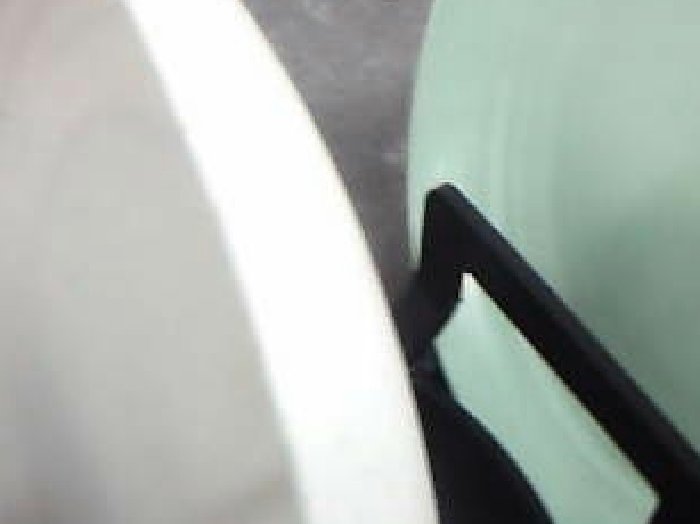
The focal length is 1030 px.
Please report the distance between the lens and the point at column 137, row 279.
17.0 centimeters
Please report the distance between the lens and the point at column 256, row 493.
15.1 centimeters
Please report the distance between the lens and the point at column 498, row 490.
25.3 centimeters
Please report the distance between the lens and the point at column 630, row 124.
25.5 centimeters
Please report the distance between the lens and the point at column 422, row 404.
27.2 centimeters
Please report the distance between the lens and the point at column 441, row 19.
27.8 centimeters
